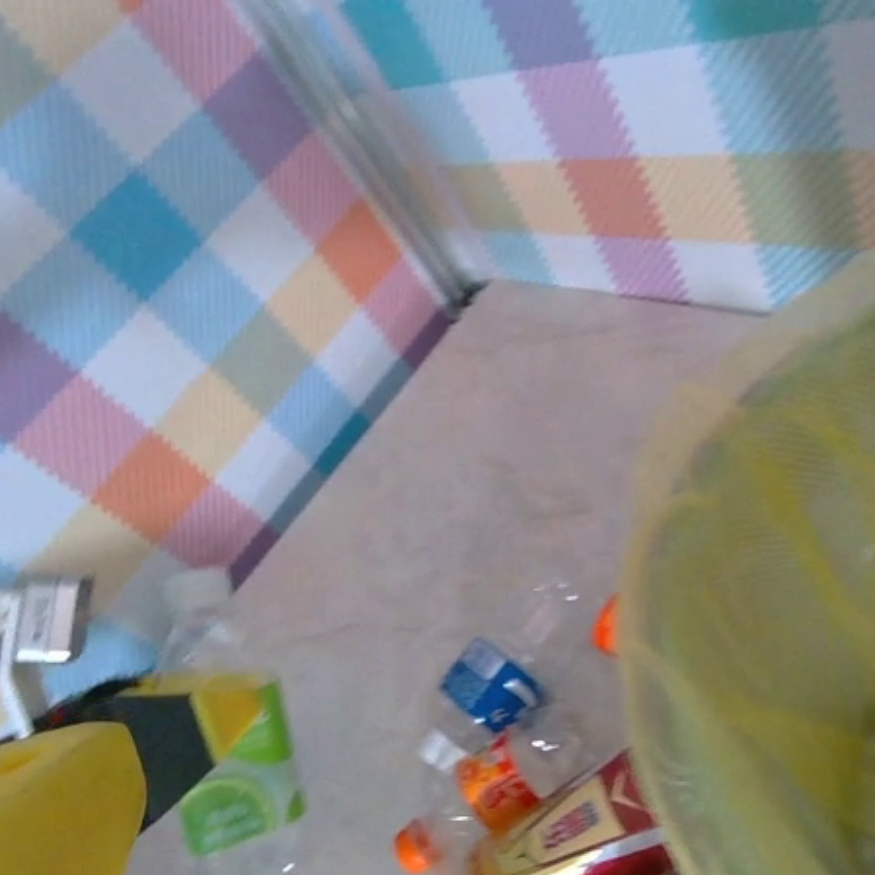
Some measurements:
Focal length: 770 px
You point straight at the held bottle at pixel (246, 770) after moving 13.0cm left and 22.4cm down.
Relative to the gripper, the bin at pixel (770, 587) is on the right.
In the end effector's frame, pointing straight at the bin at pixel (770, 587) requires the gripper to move down.
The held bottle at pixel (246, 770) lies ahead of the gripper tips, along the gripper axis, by 20.1cm.
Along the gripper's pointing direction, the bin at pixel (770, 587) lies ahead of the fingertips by 19.3cm.
